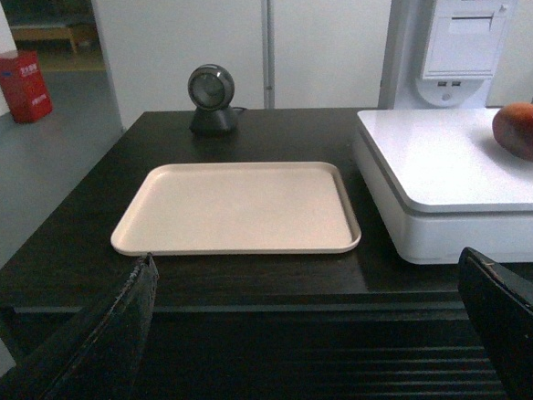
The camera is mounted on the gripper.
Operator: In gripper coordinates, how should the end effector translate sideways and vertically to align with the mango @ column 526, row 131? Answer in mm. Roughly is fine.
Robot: The gripper should go 272 mm to the right and 81 mm down.
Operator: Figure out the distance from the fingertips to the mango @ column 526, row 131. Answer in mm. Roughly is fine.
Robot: It's 413 mm.
